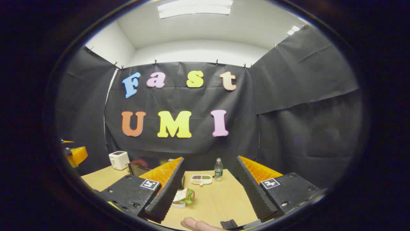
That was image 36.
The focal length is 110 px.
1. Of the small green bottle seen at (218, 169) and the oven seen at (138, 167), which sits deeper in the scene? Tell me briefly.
the small green bottle
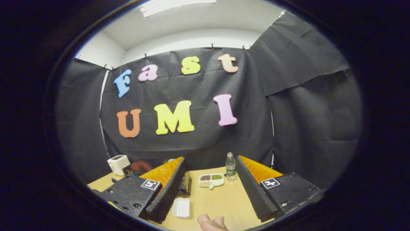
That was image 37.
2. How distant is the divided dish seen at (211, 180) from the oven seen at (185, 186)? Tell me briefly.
Close to 19.4 centimetres.
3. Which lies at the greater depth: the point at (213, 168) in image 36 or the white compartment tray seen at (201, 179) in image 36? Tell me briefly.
The point at (213, 168) in image 36 is deeper.
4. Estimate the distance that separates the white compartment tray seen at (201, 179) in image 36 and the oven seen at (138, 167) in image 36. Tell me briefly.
My estimate is 45.5 centimetres.
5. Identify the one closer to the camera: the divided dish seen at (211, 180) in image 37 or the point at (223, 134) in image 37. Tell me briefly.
The closer one is the divided dish seen at (211, 180) in image 37.
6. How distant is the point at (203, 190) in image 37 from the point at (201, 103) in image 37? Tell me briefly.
Around 75.8 centimetres.
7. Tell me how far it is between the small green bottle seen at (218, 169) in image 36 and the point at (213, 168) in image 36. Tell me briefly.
Roughly 36.2 centimetres.
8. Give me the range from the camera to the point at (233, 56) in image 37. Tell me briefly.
About 95.2 centimetres.
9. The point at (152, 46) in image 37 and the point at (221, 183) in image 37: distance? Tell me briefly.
Around 174.2 centimetres.
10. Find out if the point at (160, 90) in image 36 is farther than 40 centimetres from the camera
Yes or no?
Yes
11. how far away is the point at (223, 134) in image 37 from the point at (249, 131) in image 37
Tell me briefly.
I'd say 23.9 centimetres.
